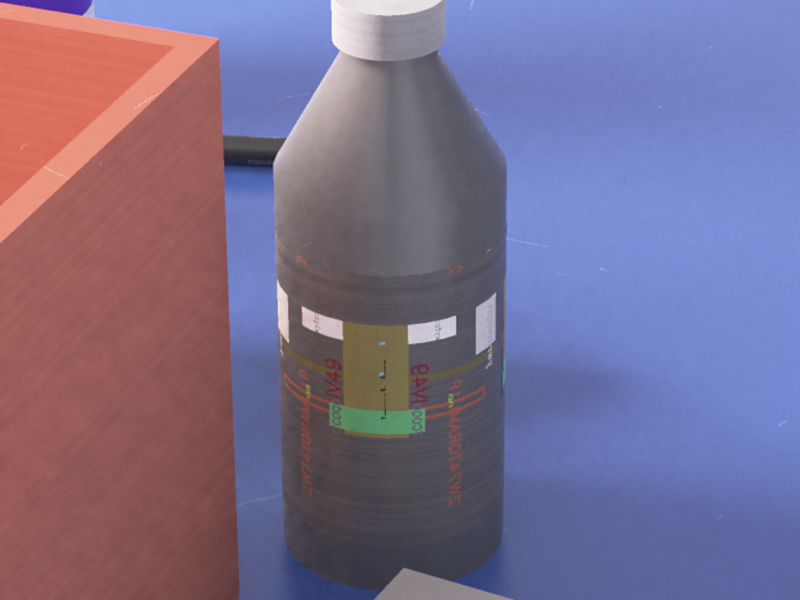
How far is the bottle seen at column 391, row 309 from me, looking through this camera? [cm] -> 86.1 cm
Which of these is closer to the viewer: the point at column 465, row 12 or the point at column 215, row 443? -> the point at column 215, row 443
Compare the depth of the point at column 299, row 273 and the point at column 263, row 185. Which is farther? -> the point at column 263, row 185
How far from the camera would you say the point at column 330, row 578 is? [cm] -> 91.0 cm
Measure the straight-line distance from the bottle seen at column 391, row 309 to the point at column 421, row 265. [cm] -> 1.5 cm
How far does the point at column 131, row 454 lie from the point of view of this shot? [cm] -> 81.5 cm
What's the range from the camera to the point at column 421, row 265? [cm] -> 85.6 cm
